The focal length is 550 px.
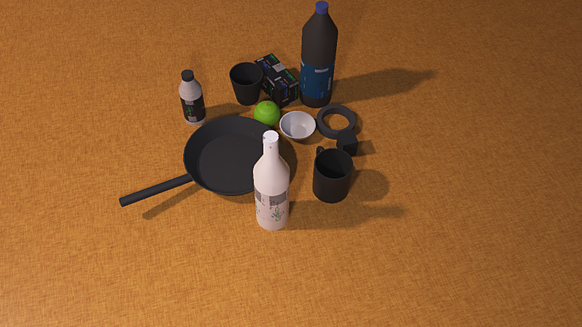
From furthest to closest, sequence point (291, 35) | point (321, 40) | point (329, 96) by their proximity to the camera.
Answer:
1. point (291, 35)
2. point (329, 96)
3. point (321, 40)

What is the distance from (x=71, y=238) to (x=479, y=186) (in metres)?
0.973

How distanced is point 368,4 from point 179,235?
976 mm

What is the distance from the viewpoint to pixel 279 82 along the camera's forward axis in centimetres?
143.6

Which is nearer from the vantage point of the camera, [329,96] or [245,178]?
[245,178]

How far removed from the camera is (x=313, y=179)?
1288 millimetres

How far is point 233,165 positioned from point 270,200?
0.242 m

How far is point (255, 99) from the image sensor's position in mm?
1478

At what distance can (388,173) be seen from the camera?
1.364 metres

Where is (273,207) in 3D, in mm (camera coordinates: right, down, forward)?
(-38, 95, 1182)

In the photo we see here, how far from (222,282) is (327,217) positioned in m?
0.284

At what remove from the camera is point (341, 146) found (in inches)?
53.59

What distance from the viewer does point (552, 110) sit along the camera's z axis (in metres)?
1.496

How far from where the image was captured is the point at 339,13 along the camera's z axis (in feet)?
5.647

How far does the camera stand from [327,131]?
1.408 metres

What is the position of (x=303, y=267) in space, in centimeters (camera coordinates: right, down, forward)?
(2.8, 22.9, 121.3)

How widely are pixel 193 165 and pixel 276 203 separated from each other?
286 mm

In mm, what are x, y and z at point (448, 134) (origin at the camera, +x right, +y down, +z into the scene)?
(415, -76, 1440)

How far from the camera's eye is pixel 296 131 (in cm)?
143.3

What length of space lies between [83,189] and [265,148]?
53.2 centimetres

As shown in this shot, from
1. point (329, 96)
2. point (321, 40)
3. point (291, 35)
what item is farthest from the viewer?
point (291, 35)

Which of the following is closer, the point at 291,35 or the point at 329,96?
the point at 329,96
